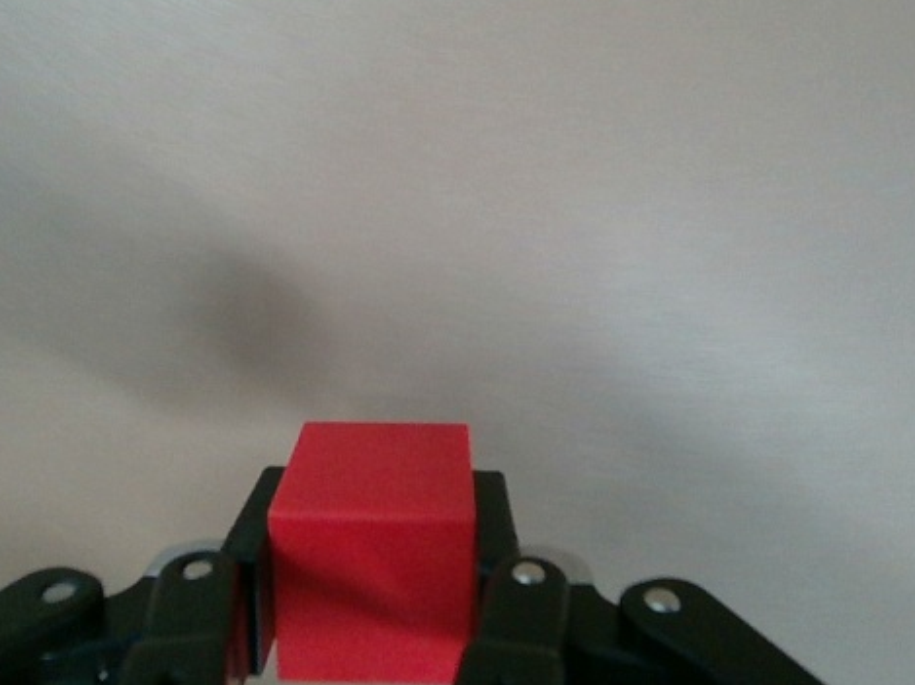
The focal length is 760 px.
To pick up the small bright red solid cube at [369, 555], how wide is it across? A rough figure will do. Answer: roughly 3 cm
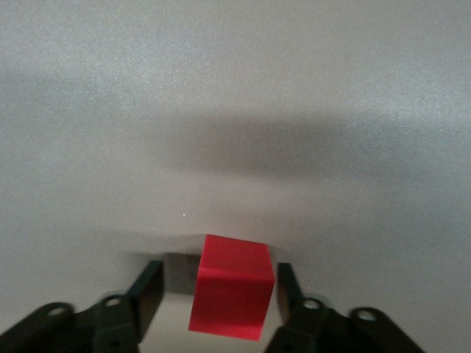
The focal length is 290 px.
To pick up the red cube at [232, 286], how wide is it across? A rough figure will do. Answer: roughly 3 cm
